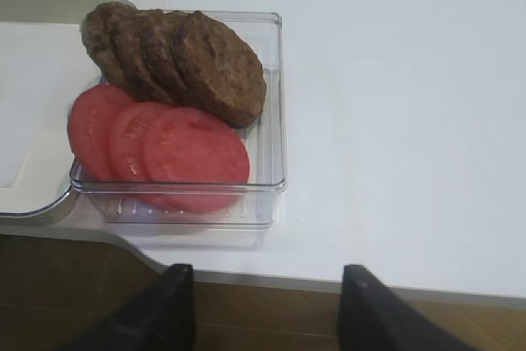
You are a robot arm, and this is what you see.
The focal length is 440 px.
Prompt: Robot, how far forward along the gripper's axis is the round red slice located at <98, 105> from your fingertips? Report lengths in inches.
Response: 7.6

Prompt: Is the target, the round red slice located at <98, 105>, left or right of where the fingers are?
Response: left

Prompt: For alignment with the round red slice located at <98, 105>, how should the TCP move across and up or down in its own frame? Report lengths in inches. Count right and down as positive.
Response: (-4.4, -0.8)

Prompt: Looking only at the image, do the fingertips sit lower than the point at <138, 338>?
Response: no

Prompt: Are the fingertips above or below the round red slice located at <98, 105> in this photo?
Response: below

